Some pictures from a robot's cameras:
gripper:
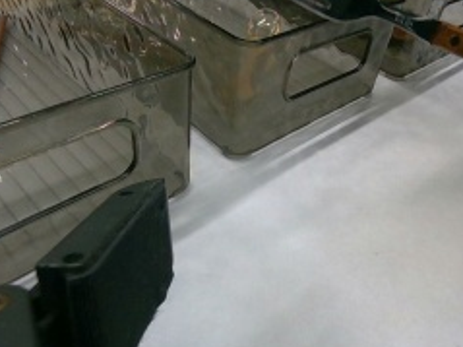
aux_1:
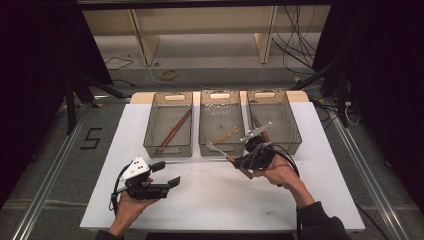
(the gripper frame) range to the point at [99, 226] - 7.8 centimeters
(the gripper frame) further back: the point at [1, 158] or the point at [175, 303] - the point at [175, 303]
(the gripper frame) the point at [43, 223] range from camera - 17.7 centimeters
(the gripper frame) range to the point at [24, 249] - 17.7 centimeters
